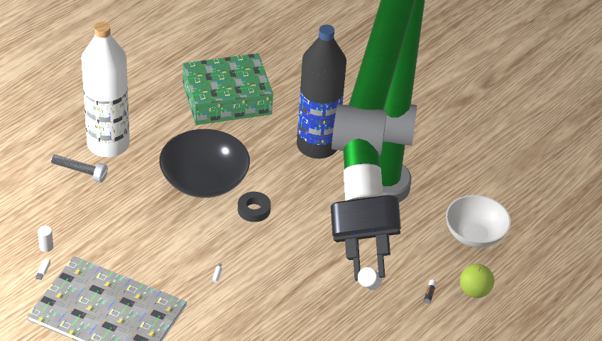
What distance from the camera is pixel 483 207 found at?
3.12 m

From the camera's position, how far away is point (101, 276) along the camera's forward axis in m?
2.96

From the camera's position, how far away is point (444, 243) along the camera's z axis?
308.1cm

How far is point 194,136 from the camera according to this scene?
319.7cm

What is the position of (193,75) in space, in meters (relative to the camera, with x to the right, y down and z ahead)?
(-0.227, -0.200, 3.299)

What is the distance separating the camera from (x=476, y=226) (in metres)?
3.11

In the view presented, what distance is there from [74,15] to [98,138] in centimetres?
45.4

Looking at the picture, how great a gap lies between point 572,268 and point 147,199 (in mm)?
851

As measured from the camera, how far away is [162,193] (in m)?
3.14

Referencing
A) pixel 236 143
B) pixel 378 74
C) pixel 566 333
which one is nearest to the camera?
pixel 378 74

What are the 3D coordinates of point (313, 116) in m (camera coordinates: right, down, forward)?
(0.025, -0.109, 3.148)

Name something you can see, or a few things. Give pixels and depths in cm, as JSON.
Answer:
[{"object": "bottle", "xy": [320, 94], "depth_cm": 310.3}, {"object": "bowl", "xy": [478, 220], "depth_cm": 312.2}]

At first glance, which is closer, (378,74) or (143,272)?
(378,74)

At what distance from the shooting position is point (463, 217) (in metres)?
3.12

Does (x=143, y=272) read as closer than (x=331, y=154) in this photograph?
Yes

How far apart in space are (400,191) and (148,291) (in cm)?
55.2

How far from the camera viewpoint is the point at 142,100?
3.33 metres

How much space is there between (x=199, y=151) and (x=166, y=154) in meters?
0.08
